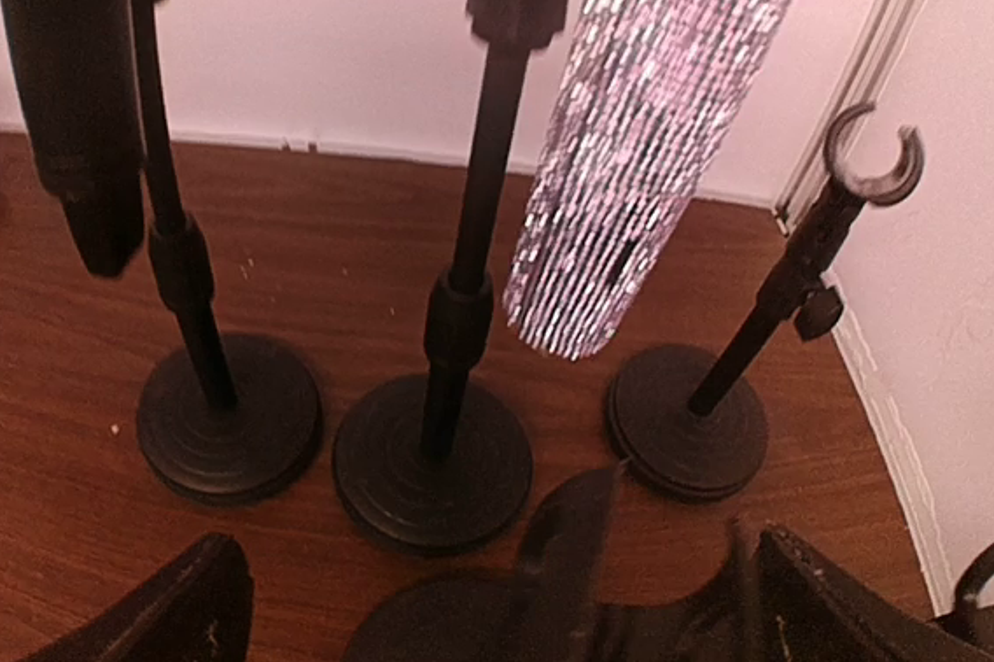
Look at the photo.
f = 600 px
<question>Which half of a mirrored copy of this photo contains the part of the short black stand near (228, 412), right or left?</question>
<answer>right</answer>
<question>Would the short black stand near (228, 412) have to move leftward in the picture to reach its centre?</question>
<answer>no</answer>
